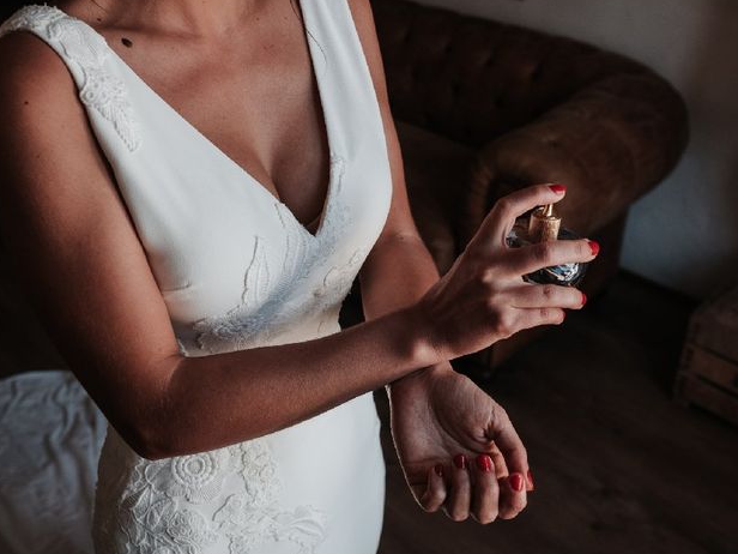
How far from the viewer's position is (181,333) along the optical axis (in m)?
1.02

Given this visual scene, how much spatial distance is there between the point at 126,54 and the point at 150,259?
9.3 inches

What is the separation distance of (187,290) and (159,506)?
30cm

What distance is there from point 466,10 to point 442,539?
2.16 m

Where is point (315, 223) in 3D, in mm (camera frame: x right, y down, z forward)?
(-69, -69, 1070)

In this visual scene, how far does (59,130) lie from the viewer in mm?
802

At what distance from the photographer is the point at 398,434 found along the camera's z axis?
0.99 m

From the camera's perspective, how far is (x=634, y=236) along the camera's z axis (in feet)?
10.3

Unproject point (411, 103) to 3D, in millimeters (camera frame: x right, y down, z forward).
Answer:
(173, -704, 3356)

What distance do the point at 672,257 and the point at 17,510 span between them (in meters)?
2.33

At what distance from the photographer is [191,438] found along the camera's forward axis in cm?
84

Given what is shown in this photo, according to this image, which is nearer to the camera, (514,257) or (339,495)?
(514,257)

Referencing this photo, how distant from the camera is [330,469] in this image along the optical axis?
1149 millimetres

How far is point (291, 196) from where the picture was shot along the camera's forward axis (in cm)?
108

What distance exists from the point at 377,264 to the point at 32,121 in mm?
530

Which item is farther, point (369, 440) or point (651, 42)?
point (651, 42)

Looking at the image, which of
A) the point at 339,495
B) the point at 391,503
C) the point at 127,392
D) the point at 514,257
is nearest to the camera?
the point at 514,257

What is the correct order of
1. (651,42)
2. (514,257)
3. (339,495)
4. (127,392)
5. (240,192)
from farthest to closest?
(651,42), (339,495), (240,192), (127,392), (514,257)

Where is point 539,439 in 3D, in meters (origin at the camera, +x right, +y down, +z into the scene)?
(0.51, 0.49, 2.49)

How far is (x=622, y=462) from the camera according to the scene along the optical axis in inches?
94.7

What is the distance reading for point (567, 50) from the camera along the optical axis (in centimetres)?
291

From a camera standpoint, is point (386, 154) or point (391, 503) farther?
point (391, 503)

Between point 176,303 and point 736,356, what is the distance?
1.96 m
